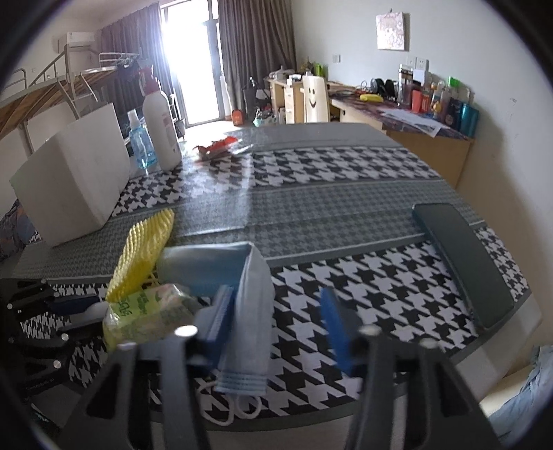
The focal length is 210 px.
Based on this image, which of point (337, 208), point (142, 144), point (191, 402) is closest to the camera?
point (191, 402)

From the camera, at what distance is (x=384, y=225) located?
0.654ft

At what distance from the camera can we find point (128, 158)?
1.034ft

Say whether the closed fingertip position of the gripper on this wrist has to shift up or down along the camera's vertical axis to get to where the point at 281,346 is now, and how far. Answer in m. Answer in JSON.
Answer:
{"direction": "down", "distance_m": 0.036}

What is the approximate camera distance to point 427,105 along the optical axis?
2.175ft

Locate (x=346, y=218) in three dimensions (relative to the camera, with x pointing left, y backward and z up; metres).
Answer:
(-0.072, -0.209, 0.018)

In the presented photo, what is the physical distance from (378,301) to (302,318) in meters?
0.060

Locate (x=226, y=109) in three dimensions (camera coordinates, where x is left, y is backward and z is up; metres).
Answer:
(0.876, -3.143, 2.206)

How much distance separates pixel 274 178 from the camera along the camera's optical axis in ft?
0.897

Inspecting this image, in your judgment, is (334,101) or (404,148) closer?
(404,148)

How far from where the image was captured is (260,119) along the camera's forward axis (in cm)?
219.4

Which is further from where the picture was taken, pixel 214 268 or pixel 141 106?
pixel 141 106

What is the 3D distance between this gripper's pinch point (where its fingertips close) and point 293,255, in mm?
57

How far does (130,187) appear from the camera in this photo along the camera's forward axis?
0.306 m

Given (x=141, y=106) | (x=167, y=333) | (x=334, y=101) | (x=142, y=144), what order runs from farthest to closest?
(x=141, y=106) > (x=334, y=101) > (x=142, y=144) > (x=167, y=333)

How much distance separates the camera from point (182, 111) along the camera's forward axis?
9.700 feet

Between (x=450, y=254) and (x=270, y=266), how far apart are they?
172mm

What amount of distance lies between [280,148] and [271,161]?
5.5 cm

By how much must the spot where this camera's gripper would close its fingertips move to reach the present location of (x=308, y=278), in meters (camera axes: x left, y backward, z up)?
(-0.024, -0.035, 0.003)

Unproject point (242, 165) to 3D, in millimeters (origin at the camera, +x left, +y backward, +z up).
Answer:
(53, -310, 108)

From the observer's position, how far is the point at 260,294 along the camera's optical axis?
0.373ft

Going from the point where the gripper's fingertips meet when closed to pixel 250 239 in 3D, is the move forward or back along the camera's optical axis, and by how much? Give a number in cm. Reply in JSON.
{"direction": "forward", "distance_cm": 6.8}

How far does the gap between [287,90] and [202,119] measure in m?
2.360

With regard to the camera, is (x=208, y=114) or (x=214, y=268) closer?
(x=214, y=268)

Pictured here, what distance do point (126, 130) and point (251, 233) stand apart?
3108 millimetres

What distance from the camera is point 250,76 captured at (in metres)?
2.691

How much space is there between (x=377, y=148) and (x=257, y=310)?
372mm
